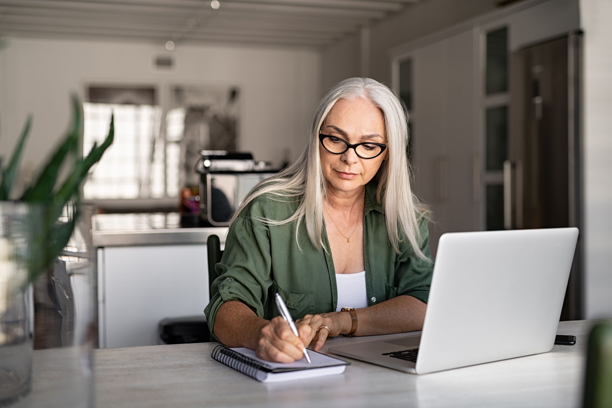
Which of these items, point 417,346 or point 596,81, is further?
point 596,81

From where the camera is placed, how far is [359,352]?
1185 millimetres

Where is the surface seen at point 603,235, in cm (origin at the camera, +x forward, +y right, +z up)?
(330, 154, -16)

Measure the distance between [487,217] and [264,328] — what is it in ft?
11.4

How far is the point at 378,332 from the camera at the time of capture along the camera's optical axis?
145cm

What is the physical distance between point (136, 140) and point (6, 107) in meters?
1.54

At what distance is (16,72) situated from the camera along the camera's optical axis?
25.1 feet

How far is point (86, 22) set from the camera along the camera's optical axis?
273 inches

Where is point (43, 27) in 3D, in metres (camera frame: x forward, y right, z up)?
(7.15, -2.95, 1.98)

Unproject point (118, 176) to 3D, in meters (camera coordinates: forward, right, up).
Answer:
(8.09, -2.39, 0.35)

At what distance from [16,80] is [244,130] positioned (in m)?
2.83

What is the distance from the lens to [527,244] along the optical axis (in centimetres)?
107

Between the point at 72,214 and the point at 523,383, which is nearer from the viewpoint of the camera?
the point at 72,214

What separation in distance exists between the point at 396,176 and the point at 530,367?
70 centimetres

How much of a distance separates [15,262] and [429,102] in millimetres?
4563

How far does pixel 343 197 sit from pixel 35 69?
703cm

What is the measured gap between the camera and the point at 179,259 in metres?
2.56

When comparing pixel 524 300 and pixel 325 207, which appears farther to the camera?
pixel 325 207

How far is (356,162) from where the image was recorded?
1.61 meters

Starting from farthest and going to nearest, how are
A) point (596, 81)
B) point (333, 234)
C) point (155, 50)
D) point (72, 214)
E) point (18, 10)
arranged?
point (155, 50), point (18, 10), point (596, 81), point (333, 234), point (72, 214)

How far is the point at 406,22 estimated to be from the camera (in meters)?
6.48

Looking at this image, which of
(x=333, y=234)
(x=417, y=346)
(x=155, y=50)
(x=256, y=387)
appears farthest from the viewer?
(x=155, y=50)

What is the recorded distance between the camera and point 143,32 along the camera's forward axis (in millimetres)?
7398
